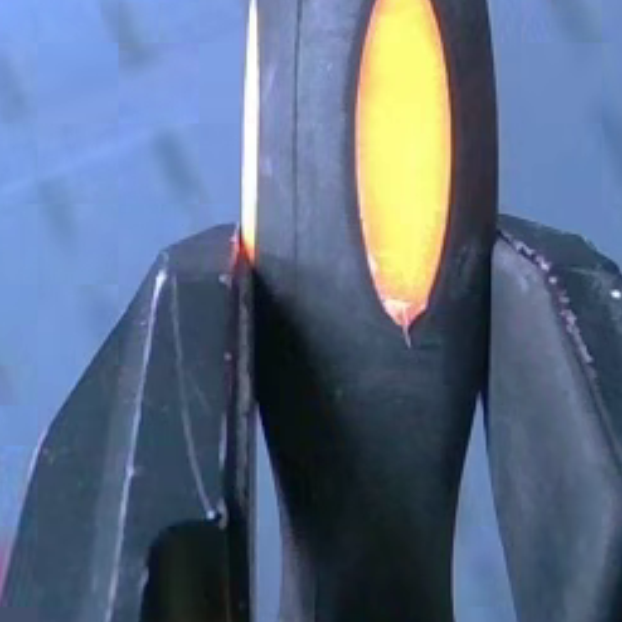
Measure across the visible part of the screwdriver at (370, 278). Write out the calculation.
Physical size ≈ 2.0 cm
Endpoints: (256, 276), (487, 282)
Apparent size = sqrt((487 - 256)^2 + (282 - 276)^2) = 231 px
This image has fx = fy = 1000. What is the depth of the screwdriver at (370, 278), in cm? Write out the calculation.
Distance = focal length * physical size / apparent size = 1000 * 2.0 / 231 = 8.7 cm
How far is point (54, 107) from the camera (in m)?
0.183
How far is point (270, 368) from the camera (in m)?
0.088
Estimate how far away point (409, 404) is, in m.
0.085
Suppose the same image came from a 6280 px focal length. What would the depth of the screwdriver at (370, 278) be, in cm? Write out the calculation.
Distance = focal length * physical size / apparent size = 6280 * 2.0 / 231 = 54.4 cm
